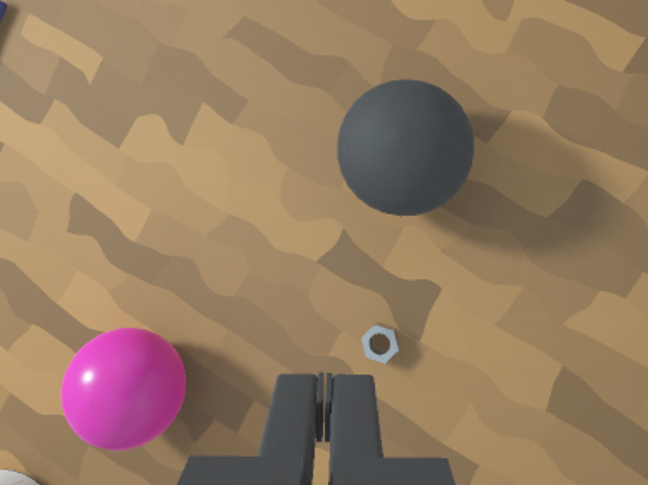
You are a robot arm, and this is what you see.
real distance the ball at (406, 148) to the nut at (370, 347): 10cm
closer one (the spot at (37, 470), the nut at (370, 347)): the nut at (370, 347)
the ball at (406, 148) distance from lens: 22cm
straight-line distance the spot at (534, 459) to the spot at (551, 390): 3cm
